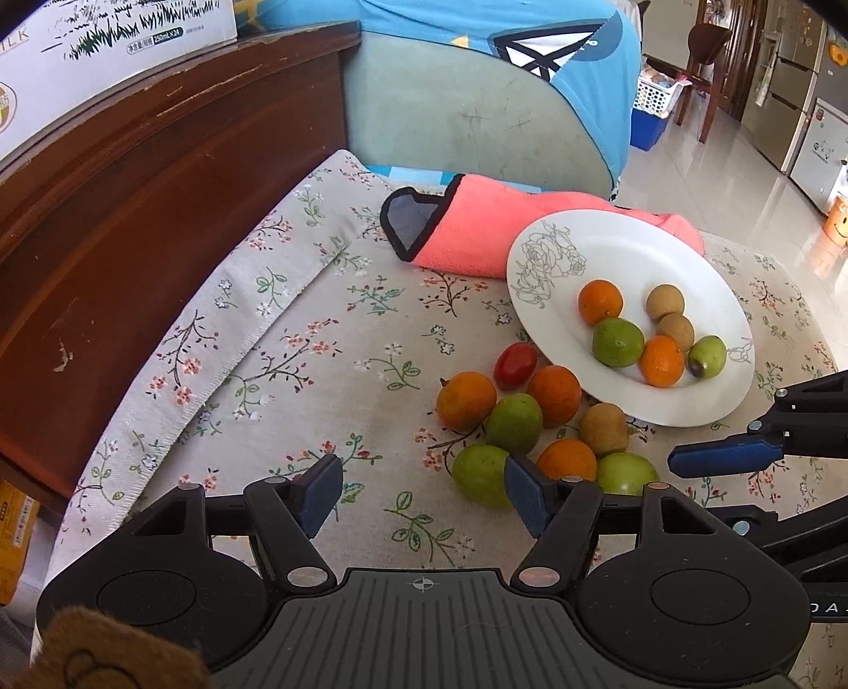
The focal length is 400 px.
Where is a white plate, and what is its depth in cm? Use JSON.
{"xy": [566, 249], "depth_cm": 28.4}
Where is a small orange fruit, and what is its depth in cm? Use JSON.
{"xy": [663, 362], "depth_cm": 20.4}
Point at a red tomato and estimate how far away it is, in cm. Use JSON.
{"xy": [517, 364], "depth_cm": 21.5}
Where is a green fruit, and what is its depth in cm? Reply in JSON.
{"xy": [513, 426], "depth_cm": 18.1}
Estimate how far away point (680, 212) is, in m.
1.047
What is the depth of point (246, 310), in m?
0.242
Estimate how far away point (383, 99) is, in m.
0.366
